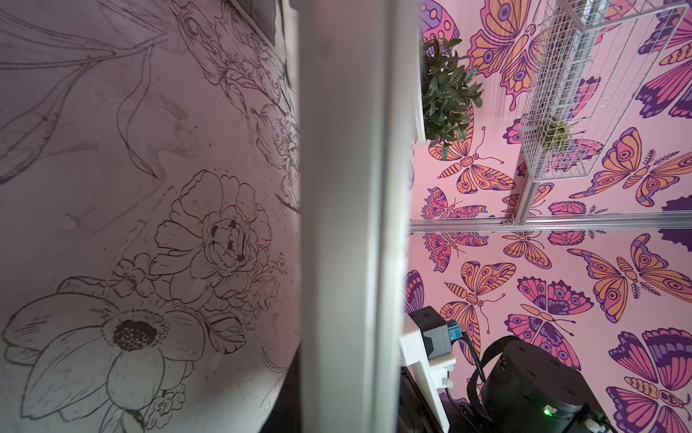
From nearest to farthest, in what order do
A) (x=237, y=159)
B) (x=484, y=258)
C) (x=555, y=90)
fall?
(x=237, y=159) < (x=555, y=90) < (x=484, y=258)

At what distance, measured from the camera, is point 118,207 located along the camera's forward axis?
13.2 centimetres

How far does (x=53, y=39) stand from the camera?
11.3cm

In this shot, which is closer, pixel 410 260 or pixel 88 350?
pixel 88 350

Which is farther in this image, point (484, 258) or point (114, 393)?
point (484, 258)

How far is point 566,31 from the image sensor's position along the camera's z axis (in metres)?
0.39

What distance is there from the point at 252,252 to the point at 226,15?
0.633 ft

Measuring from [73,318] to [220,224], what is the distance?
0.300ft

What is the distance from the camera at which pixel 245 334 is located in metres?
0.21

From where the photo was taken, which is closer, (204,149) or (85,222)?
(85,222)

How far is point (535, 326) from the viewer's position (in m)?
0.66

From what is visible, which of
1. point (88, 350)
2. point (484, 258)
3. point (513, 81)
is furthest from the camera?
point (484, 258)

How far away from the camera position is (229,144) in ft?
0.66

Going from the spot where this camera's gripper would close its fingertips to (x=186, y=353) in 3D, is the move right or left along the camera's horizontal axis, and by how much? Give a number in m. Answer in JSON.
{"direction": "left", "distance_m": 0.098}

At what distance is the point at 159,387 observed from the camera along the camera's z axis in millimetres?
145

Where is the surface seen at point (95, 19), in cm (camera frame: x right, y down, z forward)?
(-12.6, -9.5, 12.7)

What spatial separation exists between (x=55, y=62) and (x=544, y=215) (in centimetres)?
102.7

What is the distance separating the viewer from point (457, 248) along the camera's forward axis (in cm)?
84.6

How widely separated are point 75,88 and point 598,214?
1.09 metres

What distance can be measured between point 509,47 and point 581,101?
0.646 feet

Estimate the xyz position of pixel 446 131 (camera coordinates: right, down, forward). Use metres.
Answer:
(0.173, -0.118, 0.377)

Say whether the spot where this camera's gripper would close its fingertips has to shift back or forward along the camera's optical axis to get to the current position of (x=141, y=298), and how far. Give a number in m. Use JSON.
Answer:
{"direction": "forward", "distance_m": 0.044}

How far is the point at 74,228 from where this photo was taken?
11.6 centimetres

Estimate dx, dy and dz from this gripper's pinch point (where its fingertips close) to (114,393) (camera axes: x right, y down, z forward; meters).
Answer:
(-0.114, 0.038, 0.031)

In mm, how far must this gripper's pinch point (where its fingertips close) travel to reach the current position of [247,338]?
145

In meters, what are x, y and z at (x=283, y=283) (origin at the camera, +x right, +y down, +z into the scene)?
(-0.055, 0.070, 0.258)

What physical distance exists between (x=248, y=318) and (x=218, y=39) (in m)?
0.22
